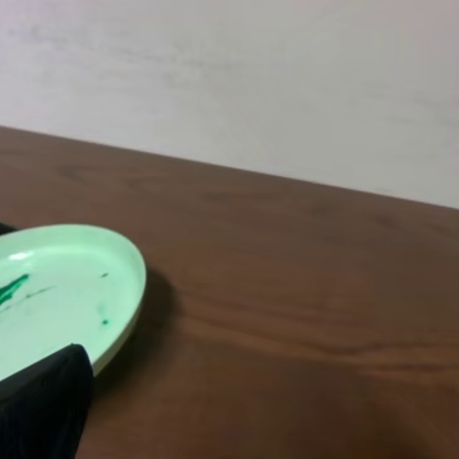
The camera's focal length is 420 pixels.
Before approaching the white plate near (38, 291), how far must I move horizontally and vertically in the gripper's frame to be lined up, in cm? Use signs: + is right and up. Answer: [-18.7, -9.9]
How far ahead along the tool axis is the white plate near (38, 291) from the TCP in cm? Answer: 18.5
